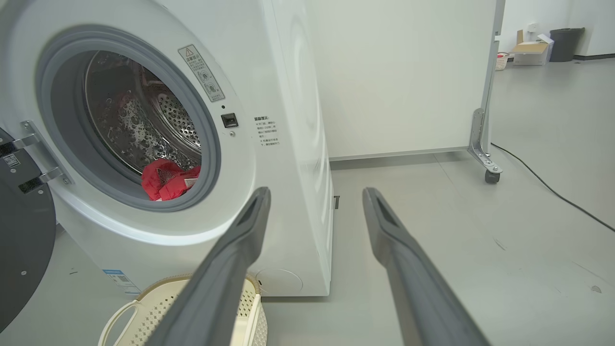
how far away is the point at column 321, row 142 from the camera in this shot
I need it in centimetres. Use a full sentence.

The distance between the lens and the point at column 321, row 142 is 60 centimeters.

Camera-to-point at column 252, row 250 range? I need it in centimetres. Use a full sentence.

The depth of the point at column 252, row 250 is 8 centimeters.

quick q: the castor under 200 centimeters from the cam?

Yep

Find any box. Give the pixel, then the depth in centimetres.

column 547, row 45, 196 centimeters

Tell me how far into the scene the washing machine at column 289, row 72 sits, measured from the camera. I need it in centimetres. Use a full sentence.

From where the picture was taken, the washing machine at column 289, row 72 is about 32 centimeters away.

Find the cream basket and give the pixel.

column 144, row 298

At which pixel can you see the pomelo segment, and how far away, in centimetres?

I'd need a view that shows the pomelo segment, and this one doesn't.

